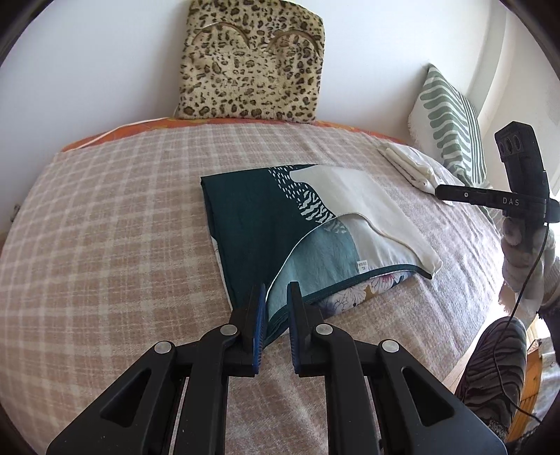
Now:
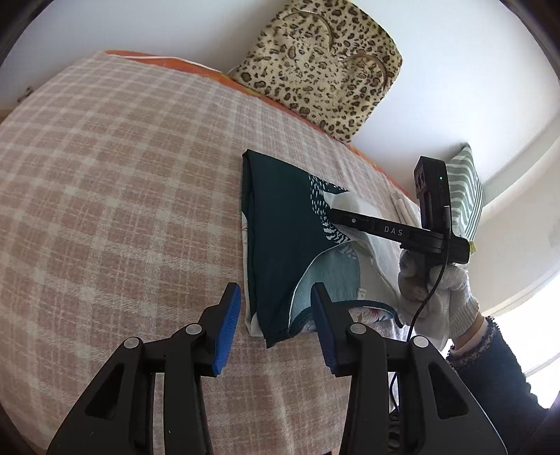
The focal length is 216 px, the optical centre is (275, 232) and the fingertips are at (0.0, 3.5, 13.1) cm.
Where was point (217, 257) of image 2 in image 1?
[198, 284]
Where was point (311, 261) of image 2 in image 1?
[289, 253]
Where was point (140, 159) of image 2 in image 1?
[116, 230]
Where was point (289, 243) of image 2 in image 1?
[262, 246]
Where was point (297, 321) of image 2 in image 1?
[273, 322]
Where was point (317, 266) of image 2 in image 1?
[302, 254]
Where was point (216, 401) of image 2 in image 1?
[231, 414]
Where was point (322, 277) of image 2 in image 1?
[308, 264]
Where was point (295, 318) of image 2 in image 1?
[270, 320]
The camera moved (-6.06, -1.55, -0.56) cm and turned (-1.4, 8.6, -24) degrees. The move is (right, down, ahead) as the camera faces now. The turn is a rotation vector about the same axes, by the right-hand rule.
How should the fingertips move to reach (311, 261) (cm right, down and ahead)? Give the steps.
Same point in image 1: (289, 253)
Lens distortion: small
With the camera's turn undone = (289, 253) rotated by (1.4, -8.6, 24) degrees = (249, 245)
Parallax in x = 249 - 311 = -62 px
Pixels from centre = 249 - 275 = -26 px
Depth = (focal length · move right - pixels from centre · move ahead) / parallax = (216 · (-6.06) - (-26) · (-0.56)) / (-62) = (-1308.96 - 14.56) / (-62) = -1323.52 / (-62) = 21.3 cm
Right of the camera = (x - centre x) · depth / focal length = (311 - 275) · 21.3 / 216 = 3.6 cm
Down from the camera = (y - centre y) · depth / focal length = (261 - 232) · 21.3 / 216 = 2.9 cm
From the fingertips = (right, down, depth) - fingertips = (3.6, 2.9, 21.3) - (0.0, 3.5, 13.1) = (3.6, -0.6, 8.2) cm
Between the fingers? no
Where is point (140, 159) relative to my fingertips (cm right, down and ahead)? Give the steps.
Same point in image 1: (116, 230)
Lens distortion: too large to triangulate
Depth by eye ≈ 17.9 cm
Right of the camera ≈ -13.7 cm
Down from the camera ≈ -7.4 cm
From the fingertips = (right, down, depth) - fingertips = (-13.7, -7.4, 17.9) - (0.0, 3.5, 13.1) = (-13.7, -10.9, 4.8) cm
Between the fingers? no
